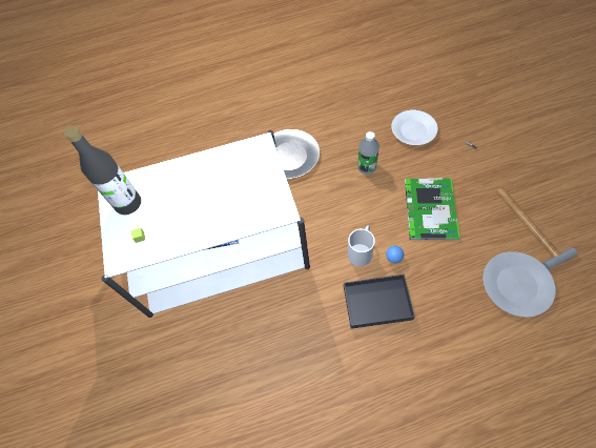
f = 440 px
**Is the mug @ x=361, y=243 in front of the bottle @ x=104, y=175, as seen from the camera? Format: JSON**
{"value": false}

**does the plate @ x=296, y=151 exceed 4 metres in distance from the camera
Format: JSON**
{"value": false}

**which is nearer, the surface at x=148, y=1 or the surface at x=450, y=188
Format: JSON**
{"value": "surface at x=450, y=188"}

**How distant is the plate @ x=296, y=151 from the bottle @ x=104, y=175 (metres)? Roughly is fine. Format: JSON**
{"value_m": 0.8}

